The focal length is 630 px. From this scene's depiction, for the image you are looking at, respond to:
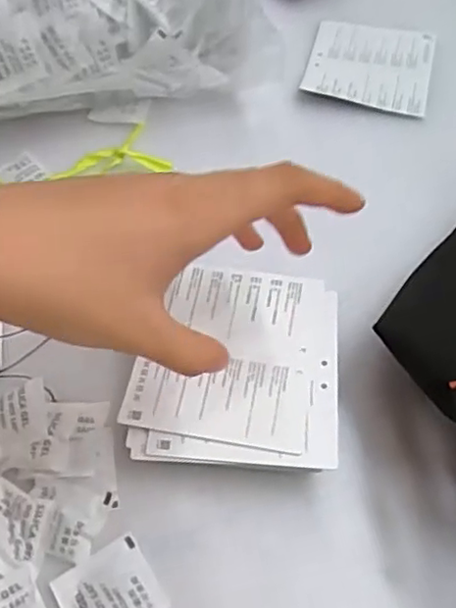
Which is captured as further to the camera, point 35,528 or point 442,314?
point 442,314

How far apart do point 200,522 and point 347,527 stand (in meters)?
0.070

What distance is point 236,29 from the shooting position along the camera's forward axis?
459 mm

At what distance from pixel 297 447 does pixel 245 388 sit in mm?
40

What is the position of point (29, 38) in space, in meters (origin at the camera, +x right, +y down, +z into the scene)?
(-0.130, -0.173, 0.418)

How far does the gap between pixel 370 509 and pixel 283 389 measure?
0.232ft

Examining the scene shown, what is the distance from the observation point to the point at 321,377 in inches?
12.65

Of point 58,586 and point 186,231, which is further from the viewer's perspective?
point 58,586

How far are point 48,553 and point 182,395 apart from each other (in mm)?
97

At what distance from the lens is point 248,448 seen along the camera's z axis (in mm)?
297

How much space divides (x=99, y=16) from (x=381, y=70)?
0.717ft

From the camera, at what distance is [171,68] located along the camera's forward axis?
443 millimetres

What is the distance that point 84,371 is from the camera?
343 mm

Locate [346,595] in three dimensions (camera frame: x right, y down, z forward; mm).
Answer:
(54, 132, 282)

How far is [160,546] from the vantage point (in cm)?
29.3

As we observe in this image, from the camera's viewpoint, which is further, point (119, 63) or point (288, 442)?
point (119, 63)

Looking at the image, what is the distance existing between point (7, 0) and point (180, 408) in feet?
0.979

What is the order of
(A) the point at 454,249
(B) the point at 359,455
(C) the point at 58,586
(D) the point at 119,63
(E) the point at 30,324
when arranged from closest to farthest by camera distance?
(E) the point at 30,324
(C) the point at 58,586
(B) the point at 359,455
(A) the point at 454,249
(D) the point at 119,63

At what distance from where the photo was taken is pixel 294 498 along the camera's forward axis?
1.004ft

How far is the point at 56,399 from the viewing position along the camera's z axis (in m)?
0.335

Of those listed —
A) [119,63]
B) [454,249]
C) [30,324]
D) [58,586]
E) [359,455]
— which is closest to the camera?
[30,324]

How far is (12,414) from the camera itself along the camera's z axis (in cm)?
32.1

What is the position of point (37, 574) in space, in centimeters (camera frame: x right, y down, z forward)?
(-8.6, 12.3, 28.0)
